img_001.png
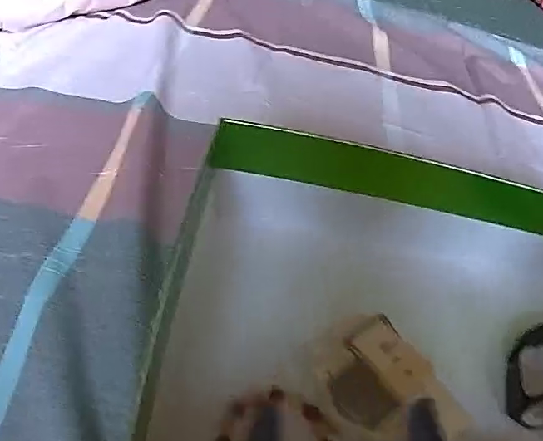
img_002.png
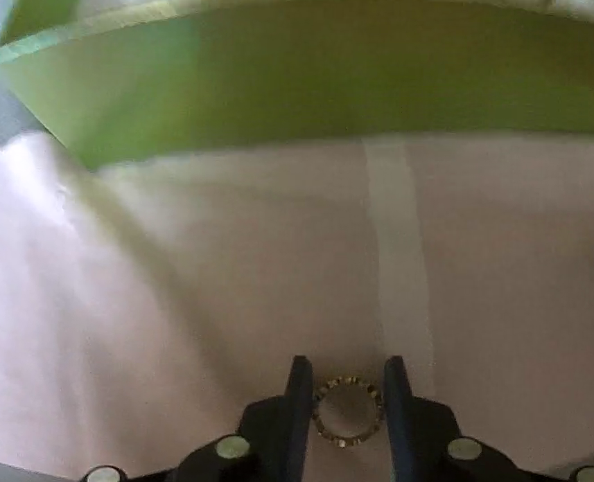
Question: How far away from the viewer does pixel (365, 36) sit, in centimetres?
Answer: approximately 9.9 centimetres

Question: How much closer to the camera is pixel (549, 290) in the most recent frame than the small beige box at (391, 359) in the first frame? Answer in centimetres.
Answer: 6.8 centimetres

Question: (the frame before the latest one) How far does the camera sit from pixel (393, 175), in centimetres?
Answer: approximately 28.1 centimetres

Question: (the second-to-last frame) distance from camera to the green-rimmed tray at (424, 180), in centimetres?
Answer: approximately 28.2 centimetres

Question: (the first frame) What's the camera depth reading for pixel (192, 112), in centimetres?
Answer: approximately 39.3 centimetres

